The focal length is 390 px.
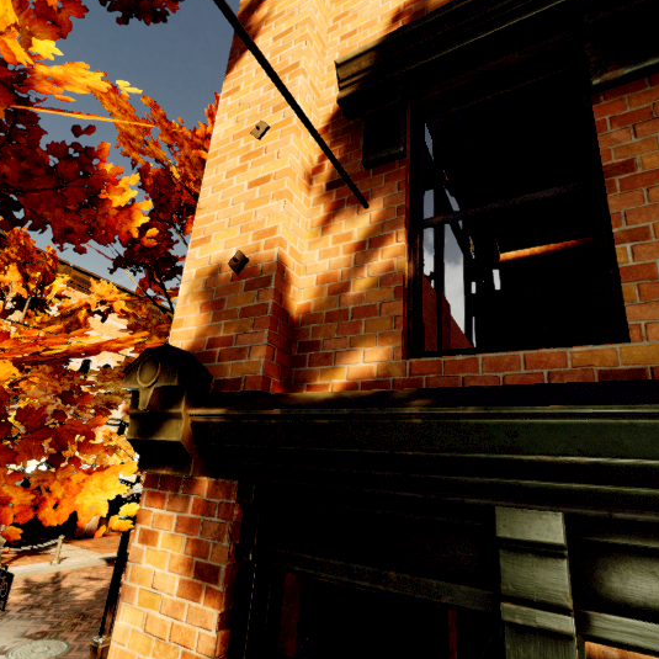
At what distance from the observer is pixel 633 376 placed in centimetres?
160

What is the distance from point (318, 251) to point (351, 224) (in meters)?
0.29

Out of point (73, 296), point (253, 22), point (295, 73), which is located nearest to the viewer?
point (295, 73)

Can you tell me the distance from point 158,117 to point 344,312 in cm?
636

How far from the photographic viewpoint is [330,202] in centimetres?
284

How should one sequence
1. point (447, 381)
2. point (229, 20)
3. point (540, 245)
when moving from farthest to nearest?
point (540, 245) > point (447, 381) > point (229, 20)

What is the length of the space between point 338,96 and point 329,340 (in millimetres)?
1783

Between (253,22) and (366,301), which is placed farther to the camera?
(253,22)

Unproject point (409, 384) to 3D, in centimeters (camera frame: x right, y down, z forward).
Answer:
(43, 30, 208)

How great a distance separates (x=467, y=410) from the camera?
150 centimetres

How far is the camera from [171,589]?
7.25 ft

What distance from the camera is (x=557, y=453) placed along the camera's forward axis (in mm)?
1410

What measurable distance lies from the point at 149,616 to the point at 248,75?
405 cm

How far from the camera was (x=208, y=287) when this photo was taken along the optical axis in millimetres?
2807

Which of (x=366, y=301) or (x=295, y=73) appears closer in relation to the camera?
(x=366, y=301)

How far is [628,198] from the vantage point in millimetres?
1849

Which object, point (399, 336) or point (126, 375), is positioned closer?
point (399, 336)

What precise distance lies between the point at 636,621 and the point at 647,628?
3 cm

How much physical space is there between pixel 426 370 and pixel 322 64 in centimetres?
284

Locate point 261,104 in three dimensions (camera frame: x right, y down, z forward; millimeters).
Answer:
(-538, -1789, 3243)

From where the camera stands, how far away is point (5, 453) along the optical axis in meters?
1.67

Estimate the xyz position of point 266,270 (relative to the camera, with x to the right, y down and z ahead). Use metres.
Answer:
(-0.40, -0.37, 2.56)

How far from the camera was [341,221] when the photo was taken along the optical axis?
272 centimetres
